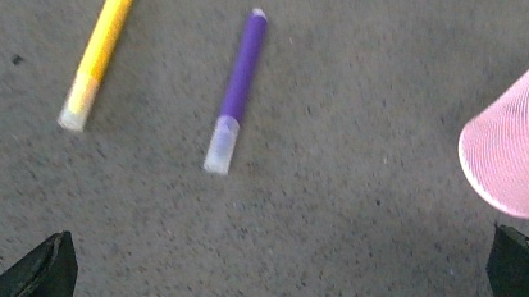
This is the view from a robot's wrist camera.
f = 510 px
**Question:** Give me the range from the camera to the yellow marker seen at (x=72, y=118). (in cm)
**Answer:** Approximately 33.0 cm

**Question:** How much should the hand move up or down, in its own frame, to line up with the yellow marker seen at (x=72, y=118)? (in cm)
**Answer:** Down by 8.3 cm

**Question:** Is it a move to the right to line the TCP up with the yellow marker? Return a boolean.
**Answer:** False

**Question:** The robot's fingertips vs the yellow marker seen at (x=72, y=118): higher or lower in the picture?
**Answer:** Lower

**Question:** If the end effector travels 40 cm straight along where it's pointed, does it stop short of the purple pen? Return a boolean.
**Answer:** False

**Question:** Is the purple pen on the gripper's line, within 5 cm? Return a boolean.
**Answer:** False

